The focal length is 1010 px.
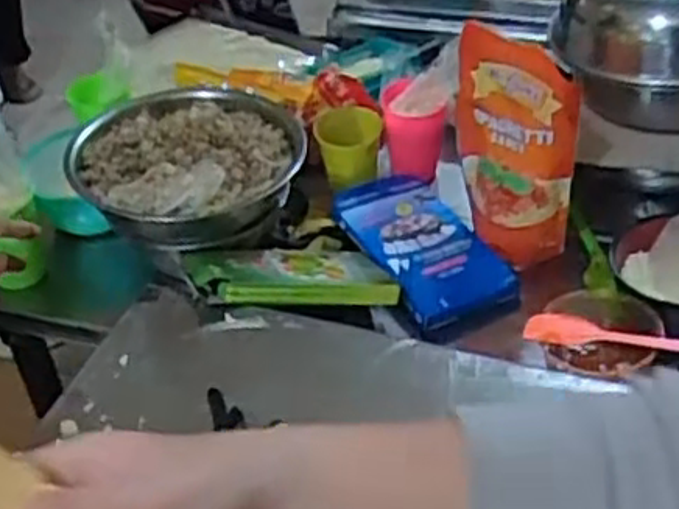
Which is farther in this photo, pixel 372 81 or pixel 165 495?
pixel 372 81

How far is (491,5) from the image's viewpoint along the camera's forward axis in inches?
53.97

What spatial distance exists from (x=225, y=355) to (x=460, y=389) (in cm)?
21.1

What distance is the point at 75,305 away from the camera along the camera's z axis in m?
1.18

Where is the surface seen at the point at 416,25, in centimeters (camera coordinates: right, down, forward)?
(10.8, -31.9, 141.2)

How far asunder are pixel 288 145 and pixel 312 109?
4.08 inches

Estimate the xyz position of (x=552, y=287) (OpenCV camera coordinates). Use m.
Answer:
(0.226, 0.035, 1.060)

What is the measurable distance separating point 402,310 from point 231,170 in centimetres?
22.7

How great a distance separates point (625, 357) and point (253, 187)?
0.40m

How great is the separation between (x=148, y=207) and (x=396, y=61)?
0.43 metres

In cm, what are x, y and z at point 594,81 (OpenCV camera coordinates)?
(26.2, -17.8, 103.3)

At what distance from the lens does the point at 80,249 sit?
3.750 ft

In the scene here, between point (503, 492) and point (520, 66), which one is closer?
point (503, 492)

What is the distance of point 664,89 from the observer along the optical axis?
104.6 centimetres

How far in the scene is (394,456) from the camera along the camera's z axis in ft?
1.35

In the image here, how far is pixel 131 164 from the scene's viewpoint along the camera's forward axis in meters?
1.06

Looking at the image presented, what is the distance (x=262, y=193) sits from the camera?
1.02 m

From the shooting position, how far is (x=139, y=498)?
379mm

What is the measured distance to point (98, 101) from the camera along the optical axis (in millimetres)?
1191

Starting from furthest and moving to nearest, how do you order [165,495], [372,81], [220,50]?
[220,50]
[372,81]
[165,495]

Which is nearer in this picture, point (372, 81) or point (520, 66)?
point (520, 66)

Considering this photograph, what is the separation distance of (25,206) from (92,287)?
0.14m

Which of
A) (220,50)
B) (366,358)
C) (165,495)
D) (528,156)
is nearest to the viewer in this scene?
(165,495)
